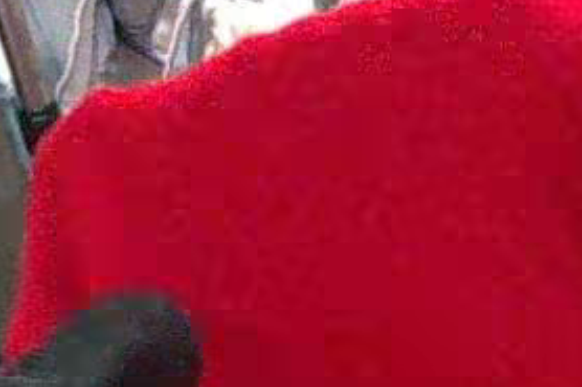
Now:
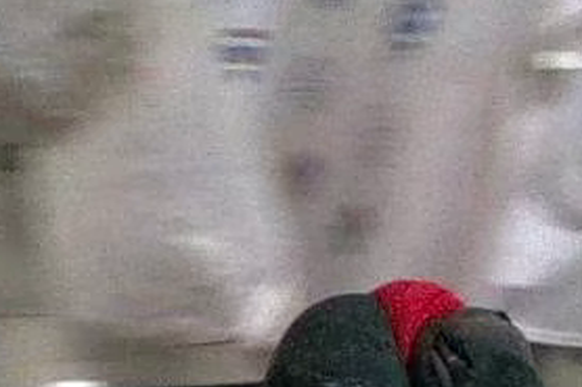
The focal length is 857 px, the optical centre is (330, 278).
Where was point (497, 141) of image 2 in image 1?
out of view
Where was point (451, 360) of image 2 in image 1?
on the gripper
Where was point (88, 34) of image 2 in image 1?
hidden
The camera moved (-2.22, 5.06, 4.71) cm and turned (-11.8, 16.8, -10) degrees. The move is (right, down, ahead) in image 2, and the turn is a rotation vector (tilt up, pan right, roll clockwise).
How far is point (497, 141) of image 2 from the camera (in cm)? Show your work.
Match in image 1: out of view, so can't triangulate
Depth ≈ 64.7 cm
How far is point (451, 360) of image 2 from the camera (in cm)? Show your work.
Match in image 1: it moves with the camera, so can't triangulate
Depth ≈ 7.8 cm
